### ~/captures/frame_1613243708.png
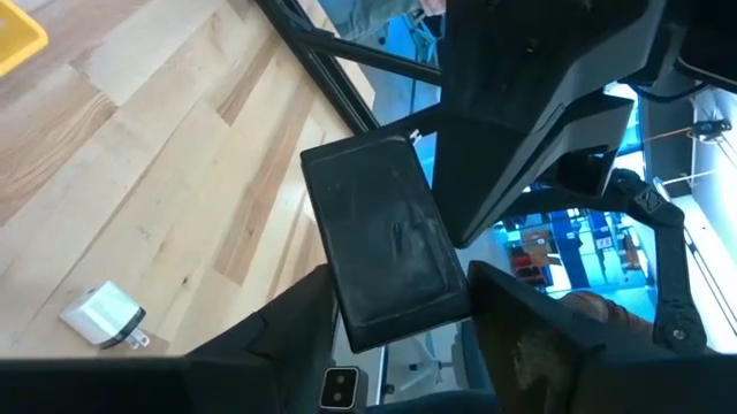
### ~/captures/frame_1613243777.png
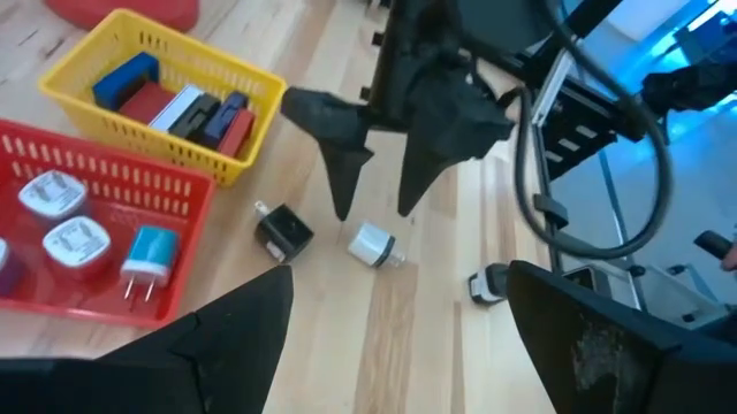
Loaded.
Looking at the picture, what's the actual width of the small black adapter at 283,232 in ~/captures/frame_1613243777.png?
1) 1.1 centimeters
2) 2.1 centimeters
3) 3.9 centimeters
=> 3) 3.9 centimeters
